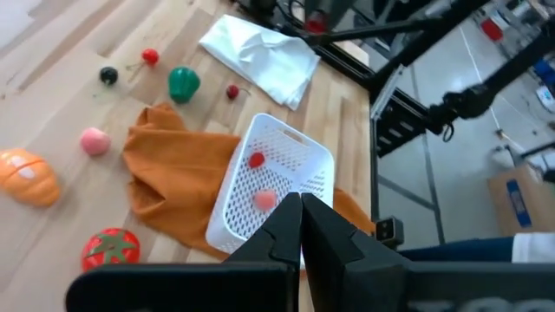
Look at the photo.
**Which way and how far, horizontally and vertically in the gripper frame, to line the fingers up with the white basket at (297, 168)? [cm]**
2.1 to the right, then 12.9 down

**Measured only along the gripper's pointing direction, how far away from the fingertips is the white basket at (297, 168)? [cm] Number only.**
35.9

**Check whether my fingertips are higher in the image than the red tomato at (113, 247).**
yes

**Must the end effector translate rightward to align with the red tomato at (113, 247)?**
no

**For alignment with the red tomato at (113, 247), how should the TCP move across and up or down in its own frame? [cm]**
17.9 to the left, then 12.6 down

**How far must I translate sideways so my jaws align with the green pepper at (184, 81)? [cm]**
15.9 to the left

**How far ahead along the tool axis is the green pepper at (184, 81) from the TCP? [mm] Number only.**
353

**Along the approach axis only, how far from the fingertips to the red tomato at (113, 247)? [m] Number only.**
0.137

